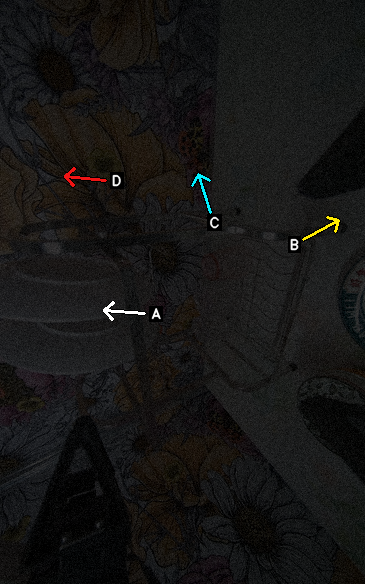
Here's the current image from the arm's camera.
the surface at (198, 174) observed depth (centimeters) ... 56.3
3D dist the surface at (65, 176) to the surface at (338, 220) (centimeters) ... 49.5
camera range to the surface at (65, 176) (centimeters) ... 42.6
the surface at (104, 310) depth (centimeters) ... 21.6
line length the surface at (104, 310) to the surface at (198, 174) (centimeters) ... 50.6
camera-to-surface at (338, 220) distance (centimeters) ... 32.9
